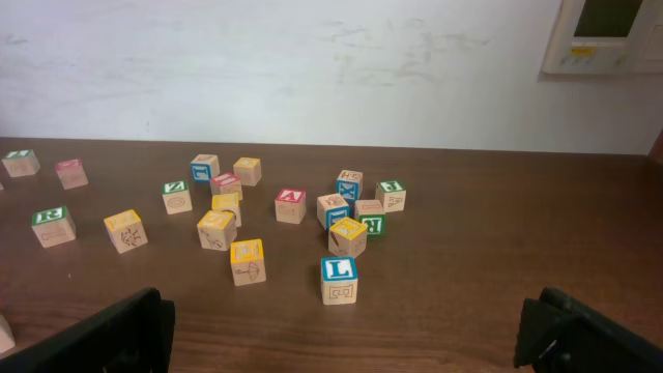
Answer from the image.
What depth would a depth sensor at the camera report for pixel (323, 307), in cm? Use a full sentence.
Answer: From the lens, pixel (323, 307) is about 30.6 centimetres away.
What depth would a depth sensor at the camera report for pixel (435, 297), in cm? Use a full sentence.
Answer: From the lens, pixel (435, 297) is about 31.7 centimetres away.
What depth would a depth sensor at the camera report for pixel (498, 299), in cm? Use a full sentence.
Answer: From the lens, pixel (498, 299) is about 31.6 centimetres away.
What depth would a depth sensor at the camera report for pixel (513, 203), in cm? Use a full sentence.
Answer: From the lens, pixel (513, 203) is about 47.2 centimetres away.
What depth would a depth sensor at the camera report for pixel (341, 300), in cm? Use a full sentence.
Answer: From the lens, pixel (341, 300) is about 30.7 centimetres away.
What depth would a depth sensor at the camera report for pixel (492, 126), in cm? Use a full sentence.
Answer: From the lens, pixel (492, 126) is about 62.7 centimetres away.
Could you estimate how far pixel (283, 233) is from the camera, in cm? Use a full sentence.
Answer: Pixel (283, 233) sits 40.1 centimetres from the camera.
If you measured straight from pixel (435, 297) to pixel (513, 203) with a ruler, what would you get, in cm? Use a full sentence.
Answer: The distance from pixel (435, 297) to pixel (513, 203) is 23.7 centimetres.
